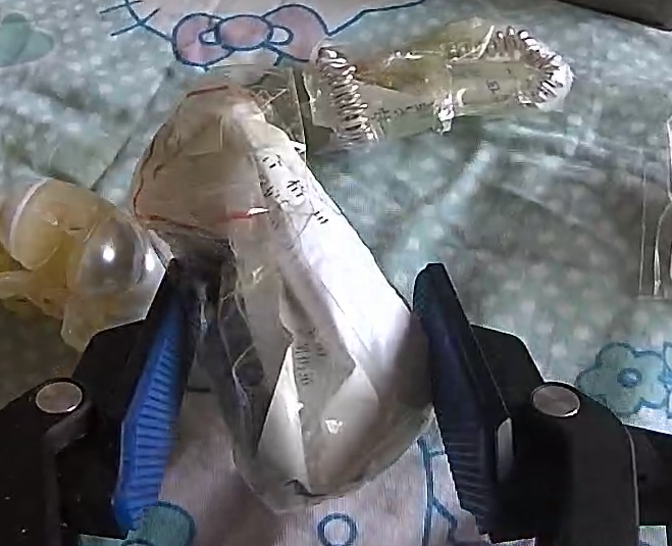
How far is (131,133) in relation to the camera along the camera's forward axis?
16.3cm

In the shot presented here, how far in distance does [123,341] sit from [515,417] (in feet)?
0.193

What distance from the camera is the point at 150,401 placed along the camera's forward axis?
87mm

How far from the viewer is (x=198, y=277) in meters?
0.110

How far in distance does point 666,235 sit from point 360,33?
103mm

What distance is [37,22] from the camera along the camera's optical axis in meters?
0.177

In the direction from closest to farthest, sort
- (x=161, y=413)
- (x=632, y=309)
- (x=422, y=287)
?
1. (x=161, y=413)
2. (x=422, y=287)
3. (x=632, y=309)

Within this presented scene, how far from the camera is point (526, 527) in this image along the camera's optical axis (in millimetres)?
73

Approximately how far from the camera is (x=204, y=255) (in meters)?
0.107

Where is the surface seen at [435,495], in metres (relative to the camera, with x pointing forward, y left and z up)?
(0.123, -0.020, -0.047)

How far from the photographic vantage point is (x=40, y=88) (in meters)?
0.167

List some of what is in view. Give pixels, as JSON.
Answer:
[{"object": "silver coil bracelet", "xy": [441, 83]}]

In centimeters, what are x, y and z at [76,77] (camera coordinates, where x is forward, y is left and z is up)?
(16.7, 7.7, 5.5)

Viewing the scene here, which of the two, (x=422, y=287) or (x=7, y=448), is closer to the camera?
(x=7, y=448)

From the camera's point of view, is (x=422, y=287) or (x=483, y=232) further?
(x=483, y=232)

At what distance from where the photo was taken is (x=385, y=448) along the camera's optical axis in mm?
102

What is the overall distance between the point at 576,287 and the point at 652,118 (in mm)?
56

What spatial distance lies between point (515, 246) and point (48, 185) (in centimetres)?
10.7
